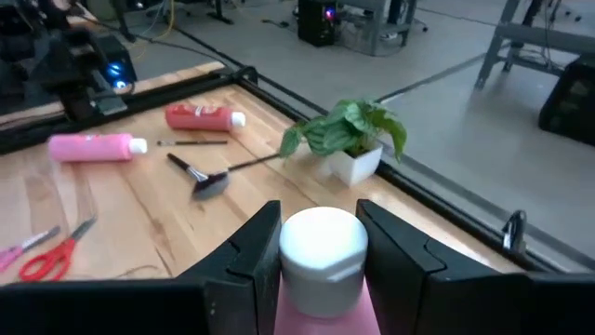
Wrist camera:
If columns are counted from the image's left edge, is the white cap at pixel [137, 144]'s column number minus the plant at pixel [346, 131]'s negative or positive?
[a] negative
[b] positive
[a] negative
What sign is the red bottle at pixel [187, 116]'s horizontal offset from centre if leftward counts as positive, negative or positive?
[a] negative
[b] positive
[b] positive
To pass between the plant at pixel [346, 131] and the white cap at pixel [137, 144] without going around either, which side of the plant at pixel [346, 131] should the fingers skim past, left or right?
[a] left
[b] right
[a] left
